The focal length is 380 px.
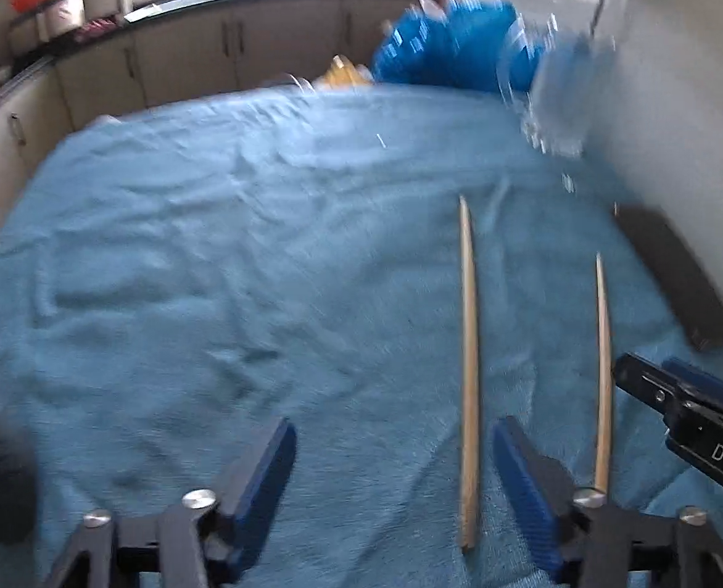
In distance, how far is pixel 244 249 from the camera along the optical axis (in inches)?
9.59

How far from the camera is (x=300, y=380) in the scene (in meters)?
0.187

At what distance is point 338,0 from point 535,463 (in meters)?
1.406

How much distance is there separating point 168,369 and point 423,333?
0.471ft

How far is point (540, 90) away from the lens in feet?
1.142

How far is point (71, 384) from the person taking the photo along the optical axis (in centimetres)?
17.3

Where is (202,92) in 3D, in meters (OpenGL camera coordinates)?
(-0.607, 0.759, -1.186)

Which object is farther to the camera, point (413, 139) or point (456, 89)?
point (456, 89)

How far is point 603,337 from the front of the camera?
21.1 centimetres

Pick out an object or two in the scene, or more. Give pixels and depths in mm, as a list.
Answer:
- blue towel [182,282]: 224 mm

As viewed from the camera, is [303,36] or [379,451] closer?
[379,451]

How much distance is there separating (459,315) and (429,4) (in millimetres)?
1096

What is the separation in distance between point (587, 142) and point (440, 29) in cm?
36.6

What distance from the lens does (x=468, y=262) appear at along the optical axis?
244mm

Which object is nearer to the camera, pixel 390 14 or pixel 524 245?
pixel 524 245

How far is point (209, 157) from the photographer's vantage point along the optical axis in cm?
32.0

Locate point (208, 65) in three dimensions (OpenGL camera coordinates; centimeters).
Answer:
(-56.2, 82.8, -110.5)

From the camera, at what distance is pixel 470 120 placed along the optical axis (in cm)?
39.7
